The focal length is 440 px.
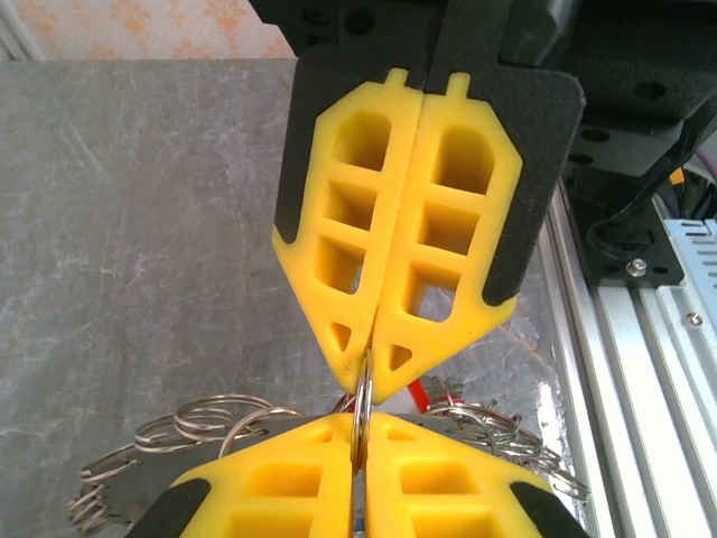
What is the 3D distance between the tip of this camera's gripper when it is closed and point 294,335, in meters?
0.237

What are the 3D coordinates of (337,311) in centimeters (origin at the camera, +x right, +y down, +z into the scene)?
(-0.3, 0.8, 9.0)

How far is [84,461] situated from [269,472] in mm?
274

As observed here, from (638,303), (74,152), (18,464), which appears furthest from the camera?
(74,152)

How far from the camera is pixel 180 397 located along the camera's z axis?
301 mm

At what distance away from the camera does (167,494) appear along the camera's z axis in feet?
0.203

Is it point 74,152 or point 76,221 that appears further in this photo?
point 74,152

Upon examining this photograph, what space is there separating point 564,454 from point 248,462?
25.6 cm

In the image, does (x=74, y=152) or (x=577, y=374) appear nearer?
(x=577, y=374)

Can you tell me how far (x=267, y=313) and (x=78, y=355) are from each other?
142 millimetres

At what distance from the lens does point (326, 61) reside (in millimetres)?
82

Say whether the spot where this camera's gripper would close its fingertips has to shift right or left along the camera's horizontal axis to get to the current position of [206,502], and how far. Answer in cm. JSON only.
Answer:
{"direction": "left", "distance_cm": 2.1}

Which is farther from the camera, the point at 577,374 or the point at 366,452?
the point at 577,374

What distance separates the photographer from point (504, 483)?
0.064 metres

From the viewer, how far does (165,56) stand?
0.661 metres

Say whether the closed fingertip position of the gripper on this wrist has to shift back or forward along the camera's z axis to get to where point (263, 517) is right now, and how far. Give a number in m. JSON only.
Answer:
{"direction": "back", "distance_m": 0.034}

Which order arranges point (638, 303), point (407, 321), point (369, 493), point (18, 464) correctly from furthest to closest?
point (638, 303) → point (18, 464) → point (407, 321) → point (369, 493)

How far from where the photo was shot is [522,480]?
0.065 m

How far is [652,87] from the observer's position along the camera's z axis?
0.093 m

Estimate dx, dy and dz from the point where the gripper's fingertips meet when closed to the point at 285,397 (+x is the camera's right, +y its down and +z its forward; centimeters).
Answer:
(-4.7, 5.1, 20.4)

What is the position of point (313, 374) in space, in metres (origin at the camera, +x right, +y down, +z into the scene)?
(-0.028, 0.073, 0.306)

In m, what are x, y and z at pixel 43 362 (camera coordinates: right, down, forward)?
(-0.230, 0.069, 0.324)

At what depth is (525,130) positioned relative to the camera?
0.236 feet

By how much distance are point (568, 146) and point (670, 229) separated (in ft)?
1.230

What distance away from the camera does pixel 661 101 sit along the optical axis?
0.315 feet

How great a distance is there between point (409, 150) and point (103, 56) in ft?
2.541

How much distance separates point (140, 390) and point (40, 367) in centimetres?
8.4
